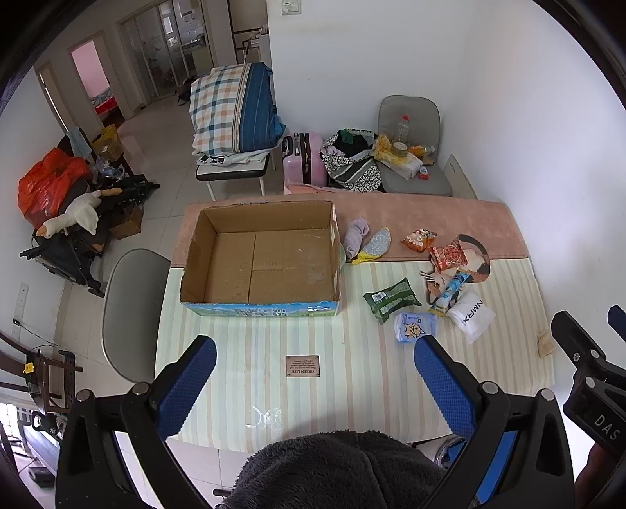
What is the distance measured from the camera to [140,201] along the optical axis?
155.6cm

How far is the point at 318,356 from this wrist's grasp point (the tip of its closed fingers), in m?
0.400

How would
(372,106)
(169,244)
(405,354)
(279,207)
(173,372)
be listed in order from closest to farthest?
(173,372), (405,354), (279,207), (372,106), (169,244)

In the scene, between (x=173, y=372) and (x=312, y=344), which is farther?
(x=312, y=344)

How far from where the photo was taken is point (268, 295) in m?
0.550

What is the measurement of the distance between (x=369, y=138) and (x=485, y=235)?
0.911 m

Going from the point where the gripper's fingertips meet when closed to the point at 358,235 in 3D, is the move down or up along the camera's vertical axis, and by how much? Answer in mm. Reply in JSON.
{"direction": "up", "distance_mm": 111}

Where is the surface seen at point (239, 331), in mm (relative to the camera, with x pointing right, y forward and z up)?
(-169, 518, -151)

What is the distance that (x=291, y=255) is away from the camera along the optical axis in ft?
1.958

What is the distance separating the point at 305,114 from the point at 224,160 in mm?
512

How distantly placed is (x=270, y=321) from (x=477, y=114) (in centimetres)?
121.3

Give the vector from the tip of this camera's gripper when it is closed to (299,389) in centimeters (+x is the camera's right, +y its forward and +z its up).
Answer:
(-2.9, 33.2, -22.9)

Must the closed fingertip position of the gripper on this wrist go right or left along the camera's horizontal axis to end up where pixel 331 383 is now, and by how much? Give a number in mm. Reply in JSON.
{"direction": "right", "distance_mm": 40}

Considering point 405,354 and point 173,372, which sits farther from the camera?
point 405,354

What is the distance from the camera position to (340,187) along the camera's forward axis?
4.002ft

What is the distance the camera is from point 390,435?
16.02 inches

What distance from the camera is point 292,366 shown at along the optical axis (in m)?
0.486

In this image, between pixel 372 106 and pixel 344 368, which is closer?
pixel 344 368

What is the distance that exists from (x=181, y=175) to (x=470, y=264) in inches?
84.15

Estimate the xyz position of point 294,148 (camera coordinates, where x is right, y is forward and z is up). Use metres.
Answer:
(-0.101, 1.149, 0.608)

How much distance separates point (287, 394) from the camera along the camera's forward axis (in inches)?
18.04

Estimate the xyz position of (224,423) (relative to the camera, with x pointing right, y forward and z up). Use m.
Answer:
(-0.197, 0.420, -0.350)

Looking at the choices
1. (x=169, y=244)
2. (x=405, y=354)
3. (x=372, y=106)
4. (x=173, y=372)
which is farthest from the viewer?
(x=169, y=244)

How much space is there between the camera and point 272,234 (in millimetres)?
623

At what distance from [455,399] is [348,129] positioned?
143.0 cm

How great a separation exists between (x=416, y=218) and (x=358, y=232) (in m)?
0.210

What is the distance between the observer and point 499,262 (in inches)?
23.34
